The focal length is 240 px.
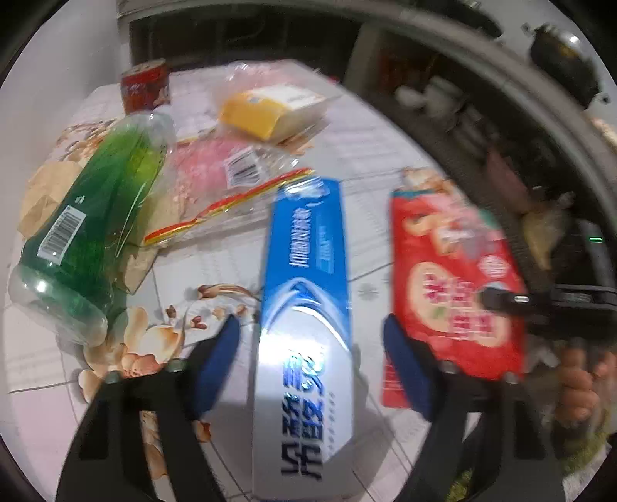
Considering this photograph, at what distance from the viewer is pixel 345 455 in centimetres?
10.3

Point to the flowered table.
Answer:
(54, 406)

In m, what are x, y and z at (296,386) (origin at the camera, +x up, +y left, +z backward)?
(-0.063, 0.006, -0.106)

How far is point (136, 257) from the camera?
5.30 inches

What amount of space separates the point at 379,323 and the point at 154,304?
150 mm

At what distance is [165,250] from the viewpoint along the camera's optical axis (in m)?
0.15

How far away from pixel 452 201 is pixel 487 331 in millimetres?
157

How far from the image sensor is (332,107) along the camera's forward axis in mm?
319

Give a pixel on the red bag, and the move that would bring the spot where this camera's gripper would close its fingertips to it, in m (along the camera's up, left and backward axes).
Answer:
[451,278], offset (0.017, -0.126, -0.049)

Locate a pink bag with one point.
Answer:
[216, 166]

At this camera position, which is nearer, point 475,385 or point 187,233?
point 475,385

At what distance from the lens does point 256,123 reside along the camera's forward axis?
204 millimetres

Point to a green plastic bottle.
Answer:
(89, 216)

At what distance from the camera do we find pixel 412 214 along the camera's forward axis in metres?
0.21

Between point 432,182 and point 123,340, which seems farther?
point 432,182

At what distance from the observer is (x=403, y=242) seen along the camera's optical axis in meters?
0.19

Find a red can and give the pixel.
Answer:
(145,83)

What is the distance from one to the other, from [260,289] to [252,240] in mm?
38

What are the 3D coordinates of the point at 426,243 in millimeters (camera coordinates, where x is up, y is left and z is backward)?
(14, -106, -193)

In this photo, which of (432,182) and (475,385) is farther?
(432,182)

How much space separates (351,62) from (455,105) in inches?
20.12

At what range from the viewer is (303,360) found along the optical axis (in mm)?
113
